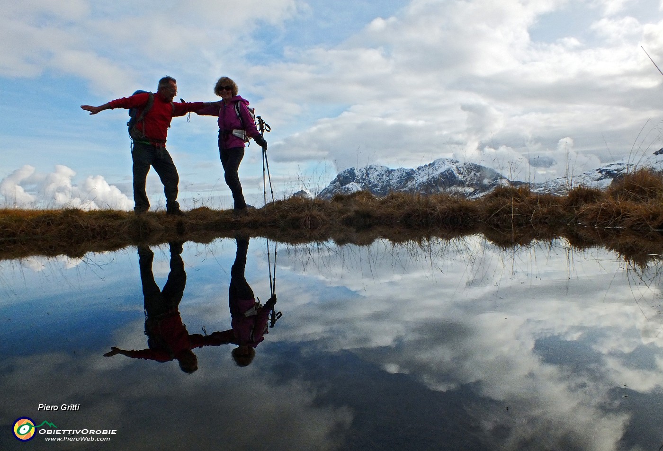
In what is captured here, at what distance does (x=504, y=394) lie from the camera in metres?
1.10

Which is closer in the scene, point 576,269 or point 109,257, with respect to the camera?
point 576,269

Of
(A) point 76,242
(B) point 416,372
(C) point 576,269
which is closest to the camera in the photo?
(B) point 416,372

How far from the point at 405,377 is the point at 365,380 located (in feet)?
0.43

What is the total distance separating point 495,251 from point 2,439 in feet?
12.2

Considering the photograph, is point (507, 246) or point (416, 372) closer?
point (416, 372)

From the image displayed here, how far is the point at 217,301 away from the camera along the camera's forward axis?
2.26 meters

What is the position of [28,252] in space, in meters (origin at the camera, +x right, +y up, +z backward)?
(-3.97, -0.36, -4.87)

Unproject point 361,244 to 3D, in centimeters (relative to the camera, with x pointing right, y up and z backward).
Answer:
(37, -23, -457)

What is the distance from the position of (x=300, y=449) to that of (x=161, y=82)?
6.73 meters

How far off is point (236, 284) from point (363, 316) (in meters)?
1.19

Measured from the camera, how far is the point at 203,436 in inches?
38.1

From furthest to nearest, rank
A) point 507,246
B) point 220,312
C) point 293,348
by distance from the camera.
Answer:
point 507,246
point 220,312
point 293,348

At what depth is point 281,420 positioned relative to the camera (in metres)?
1.03

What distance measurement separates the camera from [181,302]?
7.48ft

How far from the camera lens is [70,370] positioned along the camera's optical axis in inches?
54.7

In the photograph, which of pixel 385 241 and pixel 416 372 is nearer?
pixel 416 372

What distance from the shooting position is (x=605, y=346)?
1.41 m

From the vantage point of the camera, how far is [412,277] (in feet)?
8.93

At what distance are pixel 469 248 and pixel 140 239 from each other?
497cm

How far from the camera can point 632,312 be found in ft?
5.67

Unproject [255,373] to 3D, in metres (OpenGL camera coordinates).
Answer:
(-0.27, -0.52, -1.29)

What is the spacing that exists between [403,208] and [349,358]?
20.7ft
